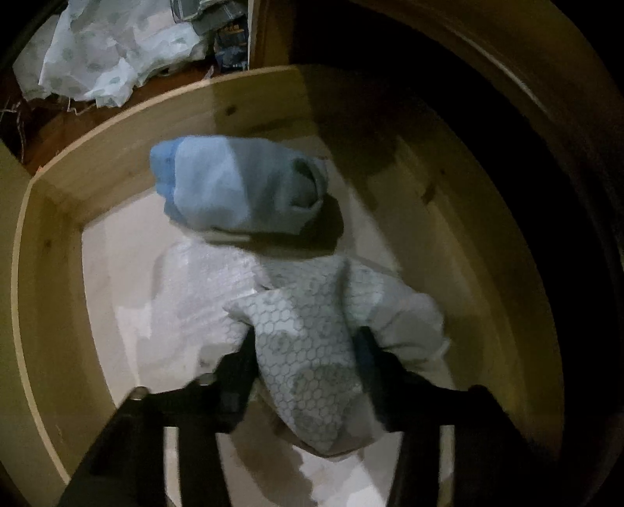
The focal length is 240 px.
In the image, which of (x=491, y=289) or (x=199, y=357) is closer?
(x=199, y=357)

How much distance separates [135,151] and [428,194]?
21.7cm

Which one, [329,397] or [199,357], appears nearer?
[329,397]

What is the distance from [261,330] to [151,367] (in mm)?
81

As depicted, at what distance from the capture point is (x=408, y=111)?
0.147 m

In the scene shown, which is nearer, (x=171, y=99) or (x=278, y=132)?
(x=171, y=99)

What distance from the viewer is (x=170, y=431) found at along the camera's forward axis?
0.102 meters

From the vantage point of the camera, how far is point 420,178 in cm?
17.0

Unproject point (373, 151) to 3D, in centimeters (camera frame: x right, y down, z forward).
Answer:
(5.6, -10.0, 18.1)

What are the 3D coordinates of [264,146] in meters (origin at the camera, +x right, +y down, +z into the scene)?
(-0.021, -0.061, 0.107)

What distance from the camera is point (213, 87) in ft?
0.337

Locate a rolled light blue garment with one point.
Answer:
[233,183]

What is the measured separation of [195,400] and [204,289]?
0.259 ft

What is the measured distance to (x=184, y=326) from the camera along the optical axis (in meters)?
0.124

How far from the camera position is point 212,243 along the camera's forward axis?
140 mm

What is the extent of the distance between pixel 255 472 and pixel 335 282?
12.3 cm

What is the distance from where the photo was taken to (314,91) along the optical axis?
138mm

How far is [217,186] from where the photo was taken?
106 millimetres

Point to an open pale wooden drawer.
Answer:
(51, 281)
